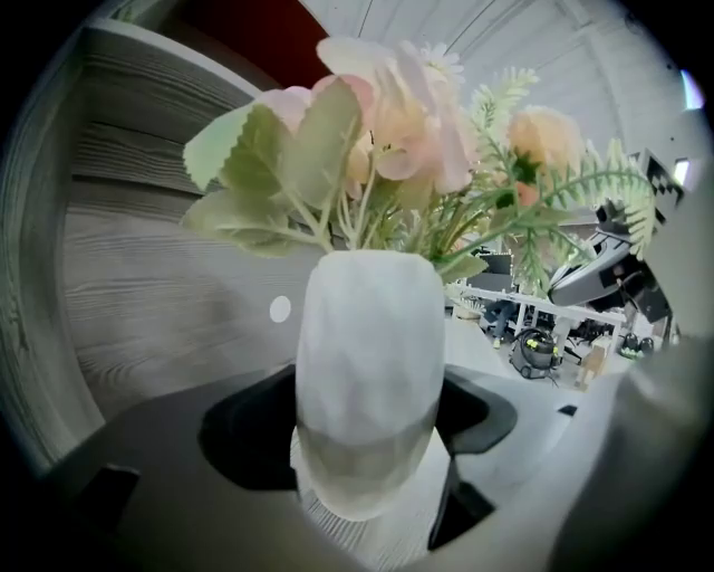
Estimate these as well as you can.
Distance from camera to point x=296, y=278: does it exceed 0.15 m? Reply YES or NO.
YES
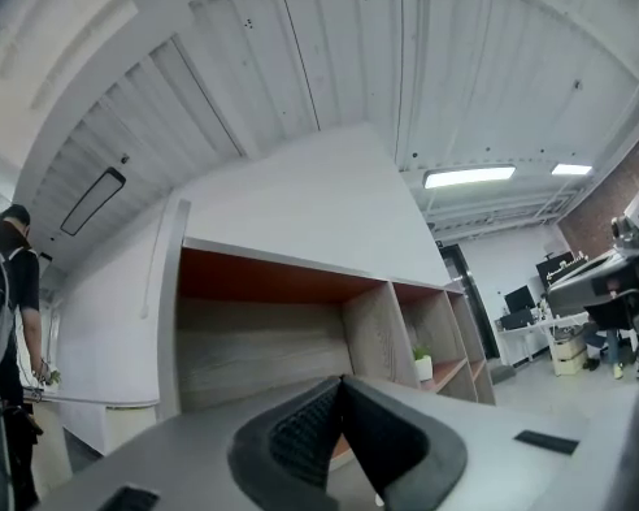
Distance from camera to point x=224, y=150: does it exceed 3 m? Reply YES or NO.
NO
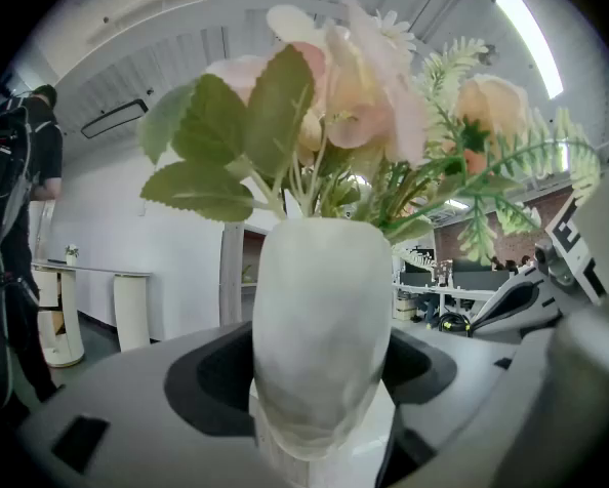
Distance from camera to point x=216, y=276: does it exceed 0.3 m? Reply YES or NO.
YES
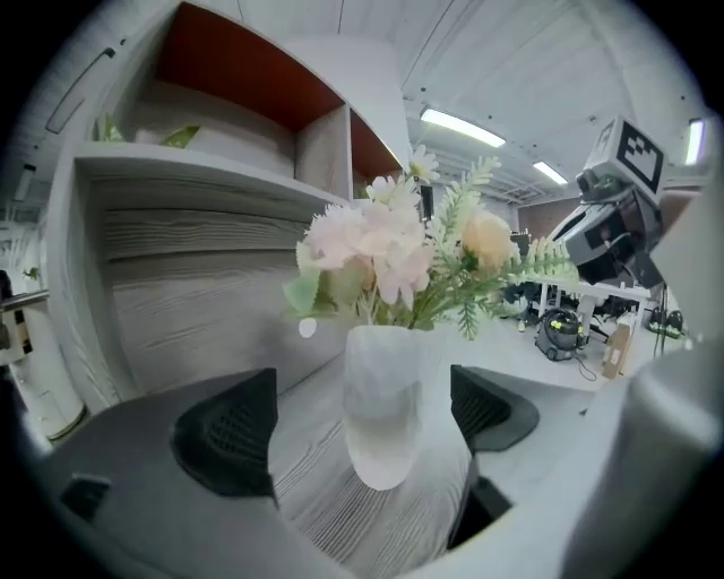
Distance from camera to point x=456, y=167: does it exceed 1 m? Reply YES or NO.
YES
